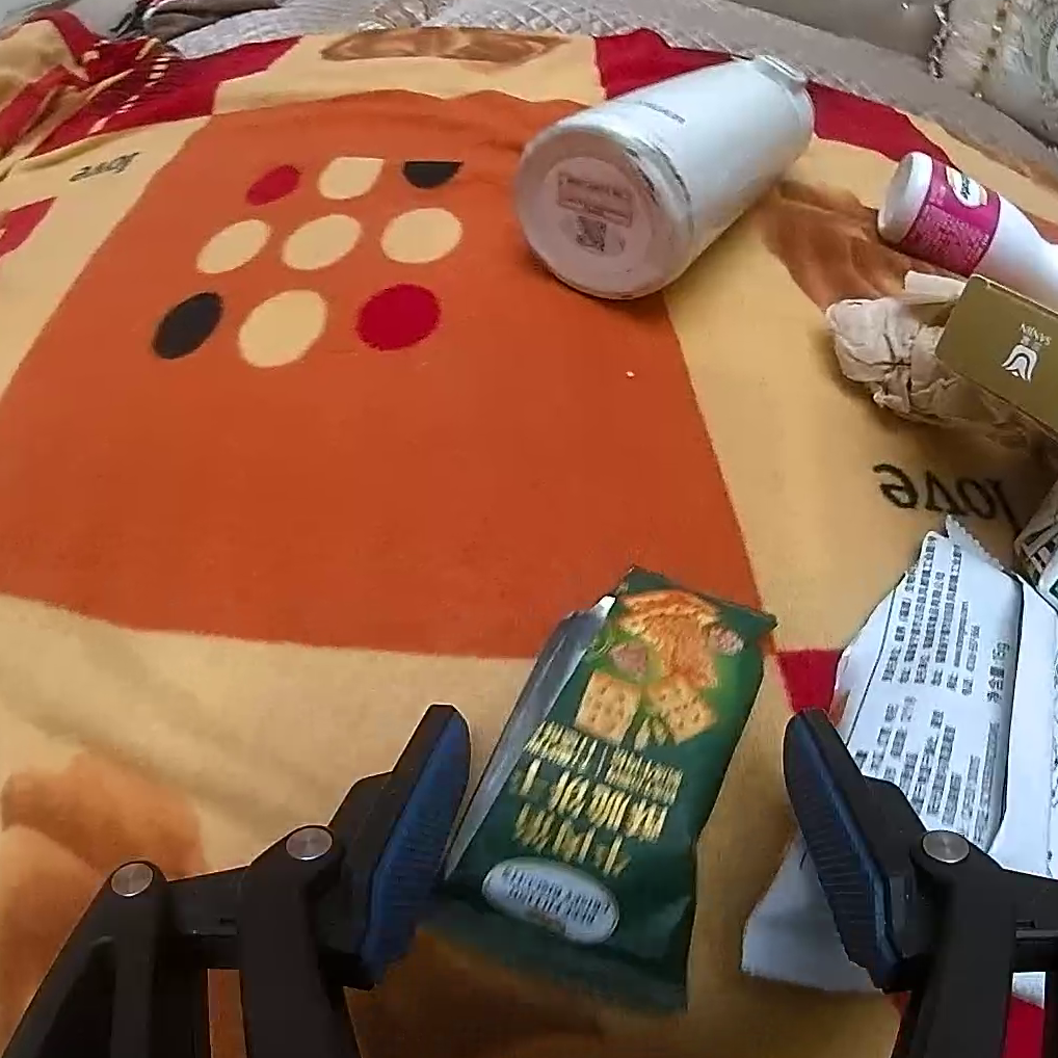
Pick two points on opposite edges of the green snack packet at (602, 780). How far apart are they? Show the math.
Physical span ≈ 4.1 cm
Opposite edges: (491, 754), (714, 807)
Span in pixels = sqrt((714 - 491)^2 + (807 - 754)^2) = 229 px
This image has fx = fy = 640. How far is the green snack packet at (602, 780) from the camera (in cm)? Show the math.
Depth = focal length * physical span / span in pixels = 640 * 4.1 / 229 = 11.5 cm
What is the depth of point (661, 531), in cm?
16.1
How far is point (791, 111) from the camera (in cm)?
21.4
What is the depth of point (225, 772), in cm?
11.3
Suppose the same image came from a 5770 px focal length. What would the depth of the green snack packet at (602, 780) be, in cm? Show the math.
Depth = focal length * physical span / span in pixels = 5770 * 4.1 / 229 = 103.3 cm
